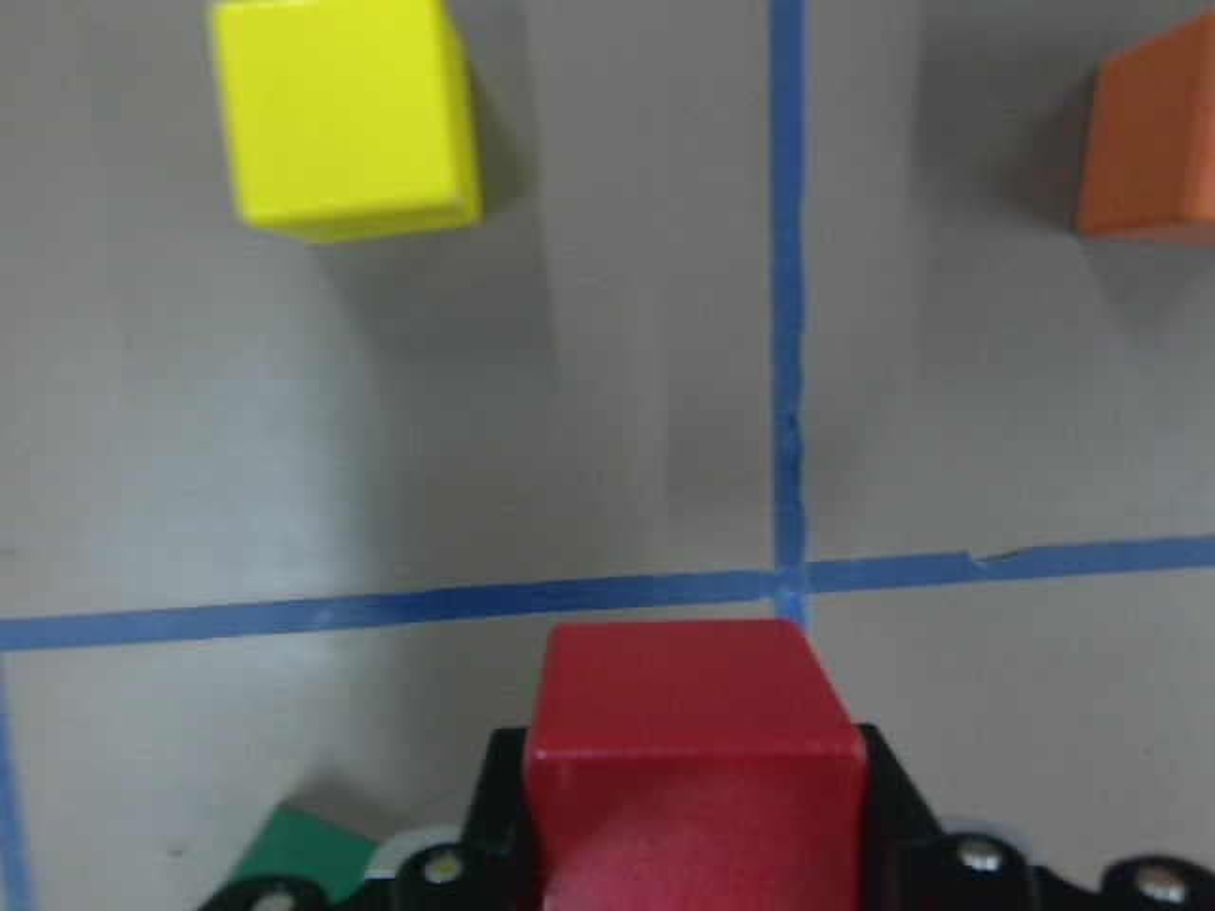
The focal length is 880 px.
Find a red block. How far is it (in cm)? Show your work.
Location: (693, 760)
Edge pixels: (524, 765), (864, 765)
Size in pixels = 864 - 524 = 340 px
True size ~ 5.0 cm
Depth = focal length * true size / size in pixels = 880 * 5.0 / 340 = 12.9 cm
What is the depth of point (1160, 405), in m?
0.260
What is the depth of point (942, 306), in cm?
25.4
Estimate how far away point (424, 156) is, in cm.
19.7
